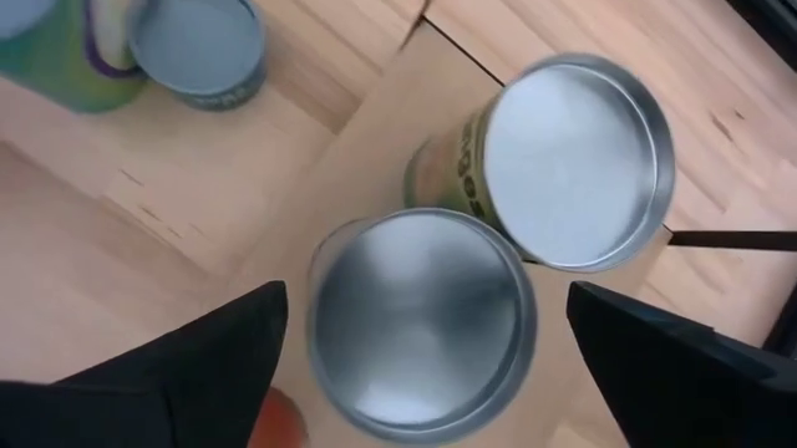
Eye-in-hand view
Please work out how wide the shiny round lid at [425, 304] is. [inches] 2.6 in.
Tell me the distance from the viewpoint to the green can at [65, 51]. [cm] 16.5 cm.
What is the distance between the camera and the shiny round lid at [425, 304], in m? 0.115 m.
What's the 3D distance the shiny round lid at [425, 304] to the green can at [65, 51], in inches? 7.1 in.
